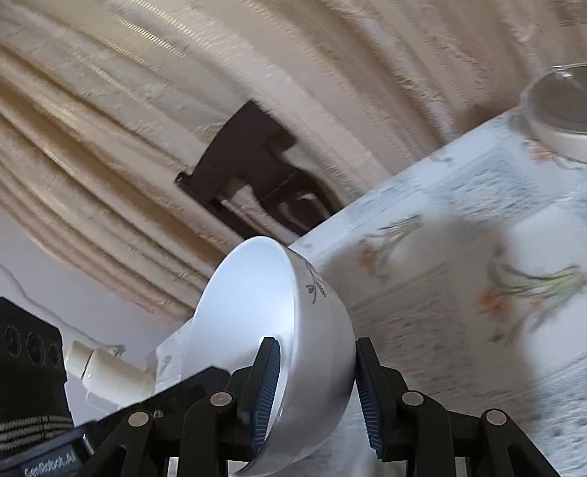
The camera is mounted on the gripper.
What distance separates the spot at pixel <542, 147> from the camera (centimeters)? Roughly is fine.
17 cm.
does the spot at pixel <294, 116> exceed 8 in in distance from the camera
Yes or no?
Yes.
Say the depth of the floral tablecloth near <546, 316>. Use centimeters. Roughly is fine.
11 cm.
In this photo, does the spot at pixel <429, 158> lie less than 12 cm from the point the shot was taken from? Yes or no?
No.
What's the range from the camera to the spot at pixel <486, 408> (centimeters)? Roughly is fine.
11 cm.
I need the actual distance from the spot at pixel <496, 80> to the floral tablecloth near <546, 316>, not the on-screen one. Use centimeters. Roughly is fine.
55 cm.
